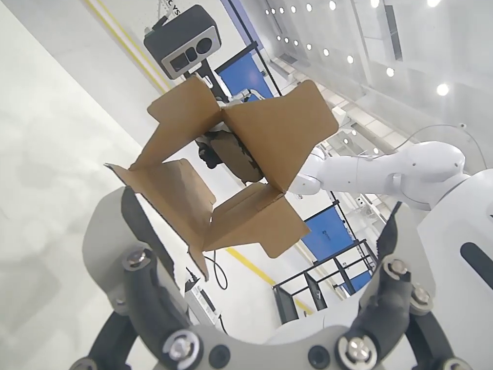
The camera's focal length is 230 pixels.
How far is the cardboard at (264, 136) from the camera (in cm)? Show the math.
Actual size: about 13.1 cm
Edge pixels: (167, 221), (318, 91)
Apparent size = sqrt((318 - 167)^2 + (221 - 91)^2) = 199 px
Depth = focal length * actual size / apparent size = 230 * 13.1 / 199 = 15.1 cm
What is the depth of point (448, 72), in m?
3.510
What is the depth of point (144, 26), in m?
2.322
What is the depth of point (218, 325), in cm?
133.1
